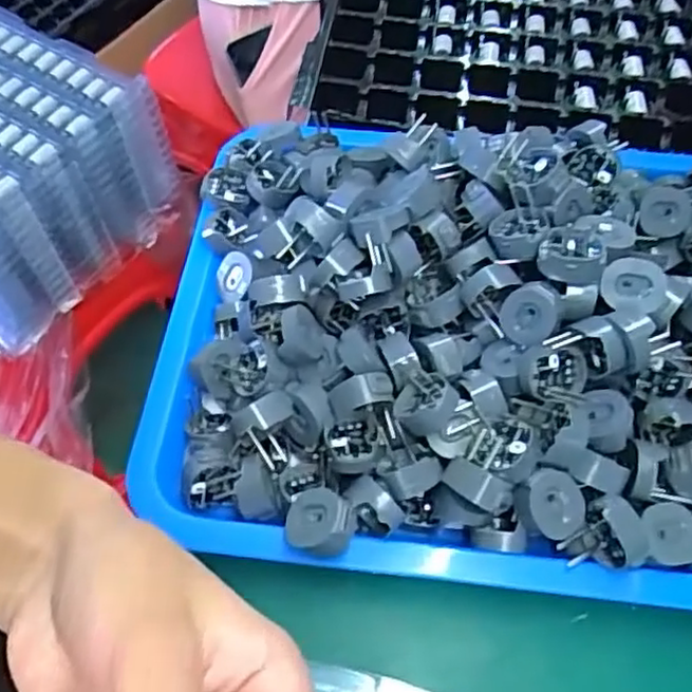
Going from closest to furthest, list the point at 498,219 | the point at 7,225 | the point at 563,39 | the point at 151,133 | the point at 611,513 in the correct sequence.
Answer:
the point at 611,513 < the point at 498,219 < the point at 563,39 < the point at 7,225 < the point at 151,133

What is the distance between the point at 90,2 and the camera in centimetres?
110.4

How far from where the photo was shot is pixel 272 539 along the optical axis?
322mm

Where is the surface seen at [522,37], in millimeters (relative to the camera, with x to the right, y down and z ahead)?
(124, -217, 501)

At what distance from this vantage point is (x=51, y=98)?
620mm

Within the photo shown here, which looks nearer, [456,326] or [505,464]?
[505,464]

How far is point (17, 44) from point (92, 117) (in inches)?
4.95

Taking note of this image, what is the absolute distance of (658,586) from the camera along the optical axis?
312mm

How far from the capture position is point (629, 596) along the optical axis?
0.310 m

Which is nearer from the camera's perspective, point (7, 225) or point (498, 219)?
point (498, 219)

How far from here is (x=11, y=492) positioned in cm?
26.2

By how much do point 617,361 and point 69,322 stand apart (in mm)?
572

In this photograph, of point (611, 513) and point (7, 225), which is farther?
point (7, 225)

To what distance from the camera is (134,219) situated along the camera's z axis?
731 millimetres

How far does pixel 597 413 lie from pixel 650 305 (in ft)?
0.181

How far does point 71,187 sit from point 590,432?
0.486m

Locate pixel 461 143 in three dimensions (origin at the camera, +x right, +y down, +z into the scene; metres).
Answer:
(0.062, -0.110, 0.387)

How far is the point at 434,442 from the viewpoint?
1.095 feet

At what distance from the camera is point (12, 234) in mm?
591

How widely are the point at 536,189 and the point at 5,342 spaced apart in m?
0.519

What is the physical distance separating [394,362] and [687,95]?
29.3 cm

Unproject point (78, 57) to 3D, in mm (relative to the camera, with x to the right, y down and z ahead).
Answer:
(-248, -267, 653)

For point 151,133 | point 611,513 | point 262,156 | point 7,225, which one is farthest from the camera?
point 151,133
